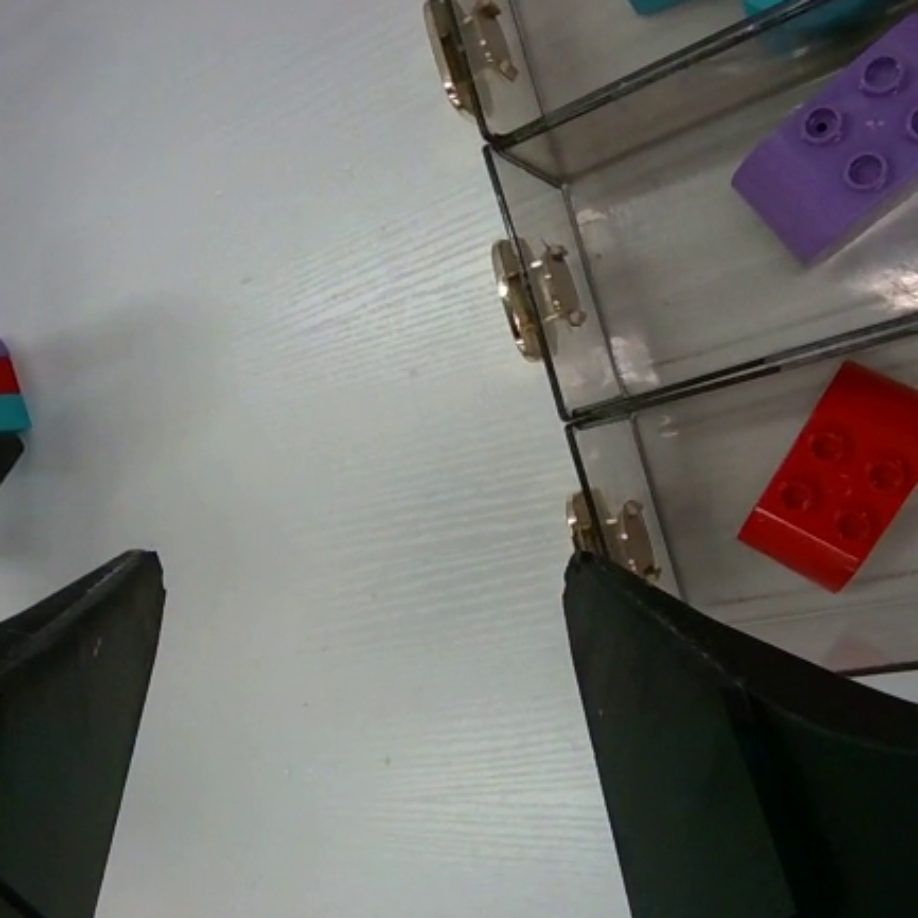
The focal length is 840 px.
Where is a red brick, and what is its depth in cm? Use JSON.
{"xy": [844, 471], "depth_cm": 22.8}
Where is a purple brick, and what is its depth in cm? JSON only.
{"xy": [878, 128], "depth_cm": 20.1}
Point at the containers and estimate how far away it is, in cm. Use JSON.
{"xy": [537, 162], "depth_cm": 25.4}
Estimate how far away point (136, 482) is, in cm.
39.5
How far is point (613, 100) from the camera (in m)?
0.216
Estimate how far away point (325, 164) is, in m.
0.327
